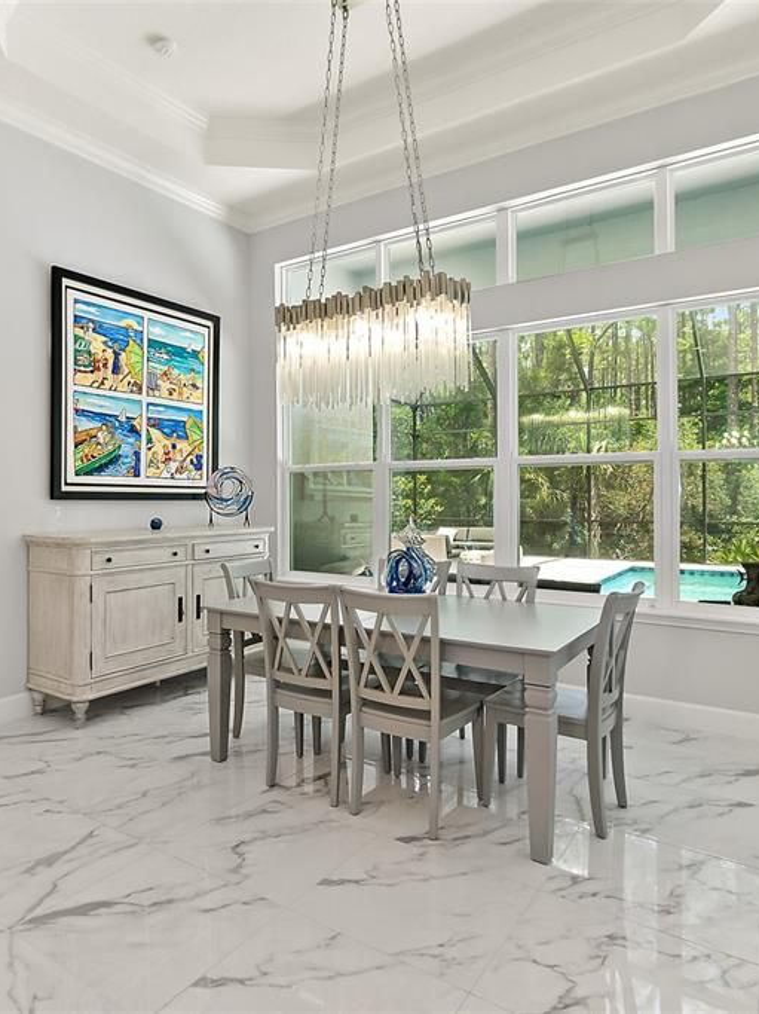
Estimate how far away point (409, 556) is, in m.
3.332
